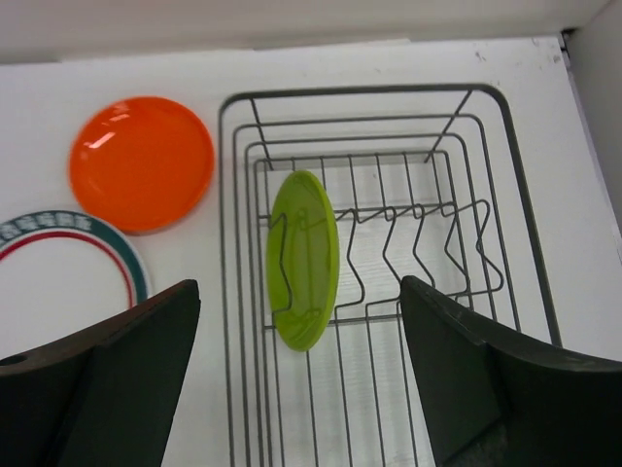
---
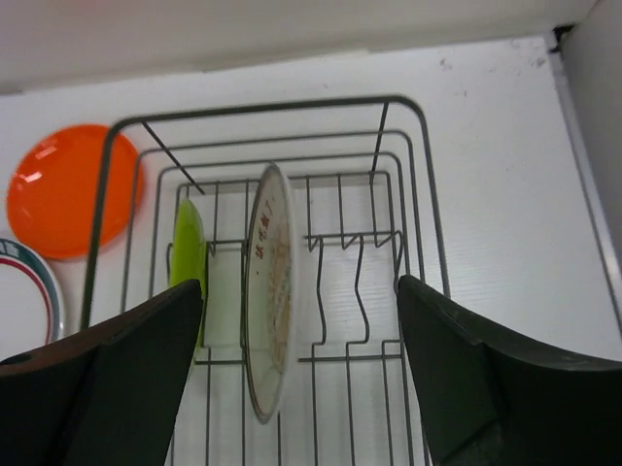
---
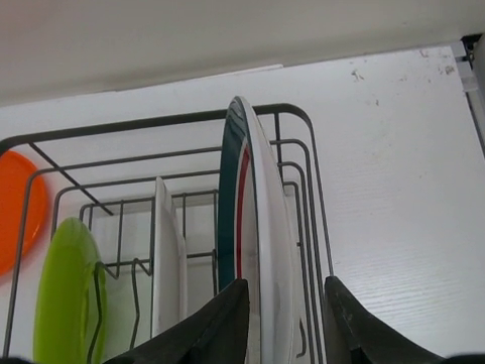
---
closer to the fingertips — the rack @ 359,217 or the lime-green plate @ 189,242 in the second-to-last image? The lime-green plate.
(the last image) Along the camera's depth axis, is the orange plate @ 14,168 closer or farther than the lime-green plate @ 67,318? Farther.
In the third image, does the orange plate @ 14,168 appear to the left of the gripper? Yes.
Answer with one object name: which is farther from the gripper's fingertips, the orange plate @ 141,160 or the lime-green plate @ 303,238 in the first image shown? The orange plate.
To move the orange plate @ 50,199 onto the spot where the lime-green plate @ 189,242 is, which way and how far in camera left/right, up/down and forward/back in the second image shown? Right: 0.202 m, down: 0.044 m, back: 0.159 m.
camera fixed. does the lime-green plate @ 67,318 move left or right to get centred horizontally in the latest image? Right.
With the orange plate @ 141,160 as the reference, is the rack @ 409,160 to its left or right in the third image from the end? Right.
